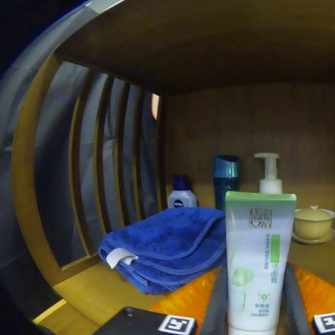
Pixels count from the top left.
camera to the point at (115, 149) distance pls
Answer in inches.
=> 15.7 in
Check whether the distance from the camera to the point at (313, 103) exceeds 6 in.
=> yes
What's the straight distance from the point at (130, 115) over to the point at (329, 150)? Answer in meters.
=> 0.431 m
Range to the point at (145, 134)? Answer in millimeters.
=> 469 mm
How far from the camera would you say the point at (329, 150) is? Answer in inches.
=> 11.3 in
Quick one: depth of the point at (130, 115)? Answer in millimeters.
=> 434 mm
